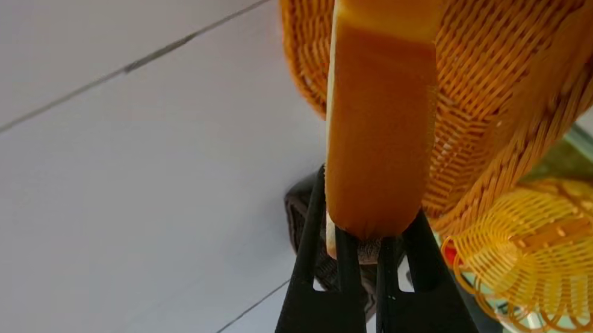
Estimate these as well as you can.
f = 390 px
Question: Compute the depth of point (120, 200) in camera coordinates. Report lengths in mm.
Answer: 346 millimetres.

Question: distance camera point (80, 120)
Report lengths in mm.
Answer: 263 millimetres.

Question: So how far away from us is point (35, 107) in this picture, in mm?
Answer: 238 millimetres.

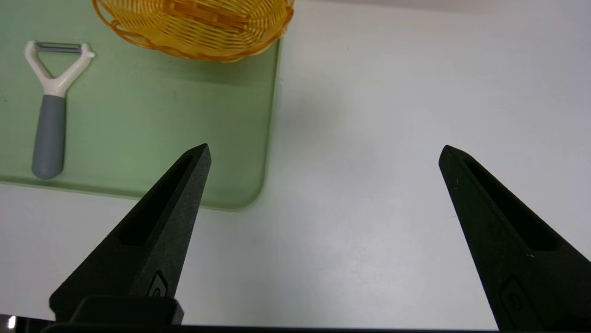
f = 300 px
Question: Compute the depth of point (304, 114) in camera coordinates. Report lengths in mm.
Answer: 312 millimetres.

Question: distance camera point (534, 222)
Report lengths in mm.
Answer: 80 millimetres.

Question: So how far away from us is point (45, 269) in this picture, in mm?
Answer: 322 millimetres.

